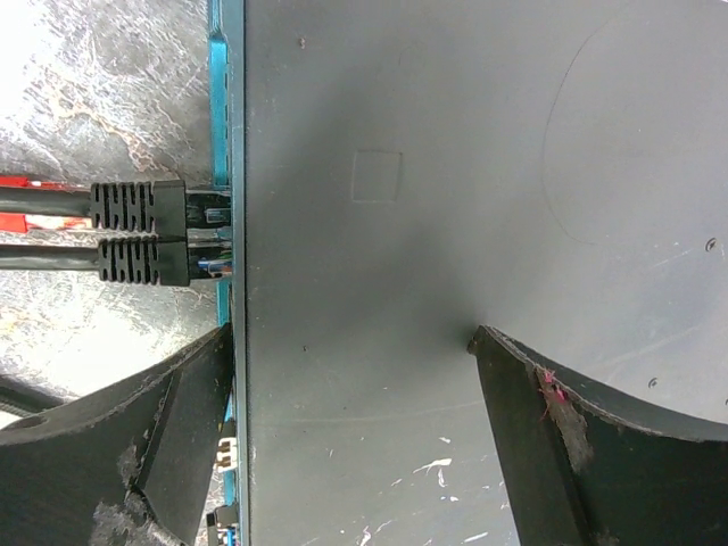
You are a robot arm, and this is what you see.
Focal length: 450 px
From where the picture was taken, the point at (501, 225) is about 0.141 meters away.
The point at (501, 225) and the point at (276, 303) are 0.074 meters apart.
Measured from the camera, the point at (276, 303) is 0.123 meters away.
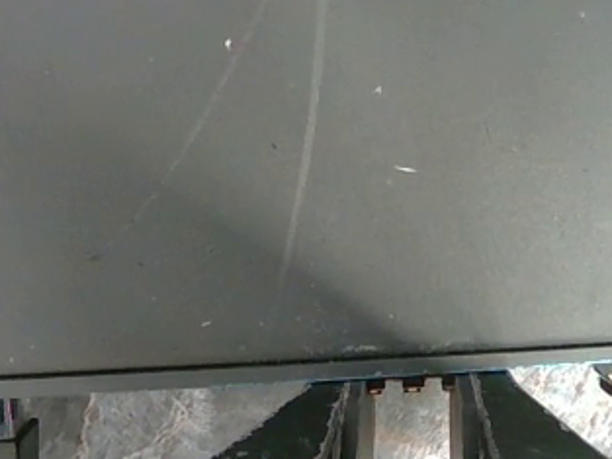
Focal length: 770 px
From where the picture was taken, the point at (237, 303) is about 0.108 meters away.
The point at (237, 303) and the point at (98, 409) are 0.062 meters apart.
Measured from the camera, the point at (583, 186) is 0.106 meters away.
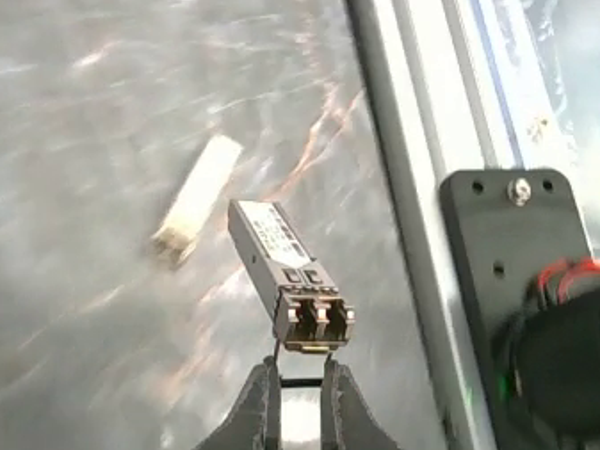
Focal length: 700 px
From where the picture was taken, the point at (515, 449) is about 0.272 meters away.
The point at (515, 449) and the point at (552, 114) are 0.178 meters apart.
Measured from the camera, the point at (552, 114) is 0.363 meters away.
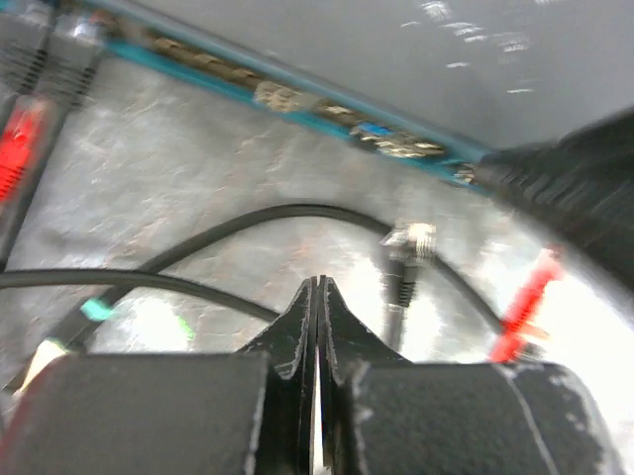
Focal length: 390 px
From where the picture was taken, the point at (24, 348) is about 0.153 meters away.
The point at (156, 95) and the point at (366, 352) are 0.141 meters apart.
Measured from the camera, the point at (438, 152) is 0.157 meters away.
